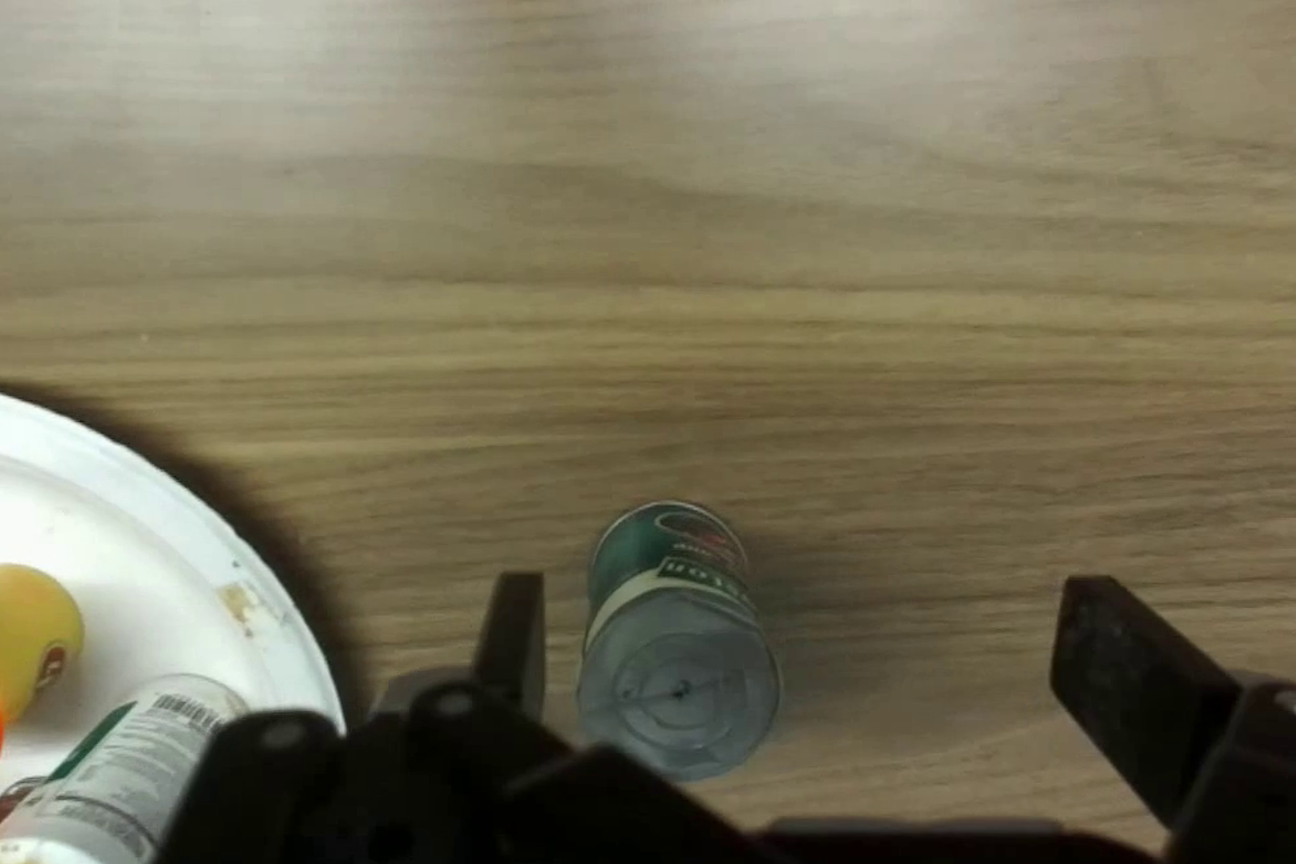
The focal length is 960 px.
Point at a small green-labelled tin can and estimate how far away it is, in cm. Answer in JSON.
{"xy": [684, 652], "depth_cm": 20.5}
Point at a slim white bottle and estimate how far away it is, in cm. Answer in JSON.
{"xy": [117, 784], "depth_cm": 22.5}
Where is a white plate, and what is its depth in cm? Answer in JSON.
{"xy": [143, 524], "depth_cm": 25.8}
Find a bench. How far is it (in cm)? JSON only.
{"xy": [828, 262], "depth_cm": 24.4}
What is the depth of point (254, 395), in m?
0.25
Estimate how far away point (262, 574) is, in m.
0.25
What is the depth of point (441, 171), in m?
0.24
